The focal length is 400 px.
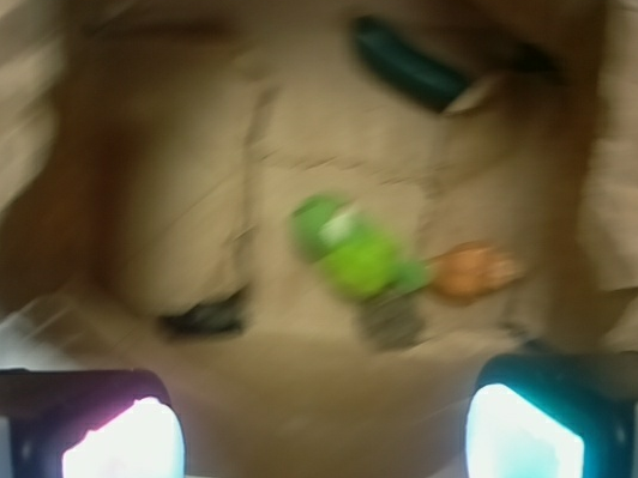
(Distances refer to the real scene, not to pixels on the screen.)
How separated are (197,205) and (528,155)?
186mm

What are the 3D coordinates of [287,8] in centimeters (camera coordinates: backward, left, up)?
(-21.5, 1.7, 12.6)

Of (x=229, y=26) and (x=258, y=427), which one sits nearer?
(x=258, y=427)

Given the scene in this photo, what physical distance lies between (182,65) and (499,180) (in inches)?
7.40

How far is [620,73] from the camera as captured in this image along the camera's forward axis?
127mm

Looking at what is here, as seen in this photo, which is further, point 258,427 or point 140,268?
point 140,268

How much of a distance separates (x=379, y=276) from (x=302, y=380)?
6.4 centimetres

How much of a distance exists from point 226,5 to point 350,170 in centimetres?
11.3

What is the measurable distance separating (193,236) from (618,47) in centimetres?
20.2

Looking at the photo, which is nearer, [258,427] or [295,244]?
[258,427]

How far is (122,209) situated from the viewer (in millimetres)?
215

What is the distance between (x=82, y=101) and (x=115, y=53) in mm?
33

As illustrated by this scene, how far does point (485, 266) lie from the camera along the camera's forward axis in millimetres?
203

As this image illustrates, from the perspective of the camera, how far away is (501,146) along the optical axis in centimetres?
22.2

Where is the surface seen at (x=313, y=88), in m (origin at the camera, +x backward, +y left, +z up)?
(-0.222, 0.003, 0.084)

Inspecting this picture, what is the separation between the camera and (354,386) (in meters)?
0.19

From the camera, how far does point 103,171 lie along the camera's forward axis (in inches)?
8.41

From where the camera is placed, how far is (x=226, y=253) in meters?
0.21

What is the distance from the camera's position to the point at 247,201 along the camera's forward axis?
217 millimetres

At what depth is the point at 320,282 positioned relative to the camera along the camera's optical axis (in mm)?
224

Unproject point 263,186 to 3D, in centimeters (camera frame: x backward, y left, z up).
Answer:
(-22.1, 3.1, 2.9)
